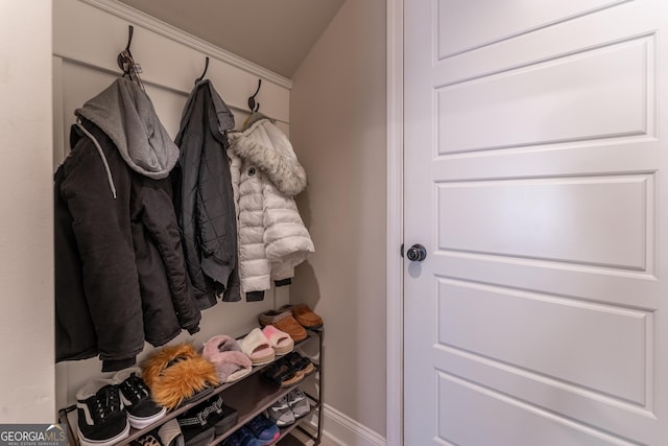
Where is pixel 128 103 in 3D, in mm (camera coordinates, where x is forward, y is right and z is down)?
(943, -663, -385)

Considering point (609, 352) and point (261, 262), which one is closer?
point (609, 352)

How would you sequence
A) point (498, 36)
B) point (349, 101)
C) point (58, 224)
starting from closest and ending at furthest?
1. point (58, 224)
2. point (498, 36)
3. point (349, 101)

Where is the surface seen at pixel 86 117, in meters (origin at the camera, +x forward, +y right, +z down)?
(0.86, -0.73, -0.31)

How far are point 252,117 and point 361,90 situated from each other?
21.2 inches

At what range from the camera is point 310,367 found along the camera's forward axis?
58.7 inches

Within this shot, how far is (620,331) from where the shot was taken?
82 centimetres

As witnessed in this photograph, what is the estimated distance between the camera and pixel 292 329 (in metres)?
1.46

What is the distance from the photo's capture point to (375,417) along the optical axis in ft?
4.57

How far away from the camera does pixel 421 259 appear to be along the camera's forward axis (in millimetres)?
1200

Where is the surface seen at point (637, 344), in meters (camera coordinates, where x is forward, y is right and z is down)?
(0.80, 0.83, 0.33)

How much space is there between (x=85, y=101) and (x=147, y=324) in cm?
80

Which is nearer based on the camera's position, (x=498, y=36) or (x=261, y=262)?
(x=498, y=36)

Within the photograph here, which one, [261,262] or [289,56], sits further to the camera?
[289,56]

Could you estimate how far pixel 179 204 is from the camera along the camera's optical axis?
111cm

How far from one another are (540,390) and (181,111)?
171cm

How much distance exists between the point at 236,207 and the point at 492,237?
104cm

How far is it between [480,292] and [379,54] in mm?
1091

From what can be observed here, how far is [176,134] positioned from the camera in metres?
1.24

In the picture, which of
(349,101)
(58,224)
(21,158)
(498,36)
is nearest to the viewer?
(21,158)

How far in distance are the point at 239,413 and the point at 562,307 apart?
1262mm

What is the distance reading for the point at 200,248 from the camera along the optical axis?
1106 mm

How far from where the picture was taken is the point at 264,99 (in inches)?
61.9
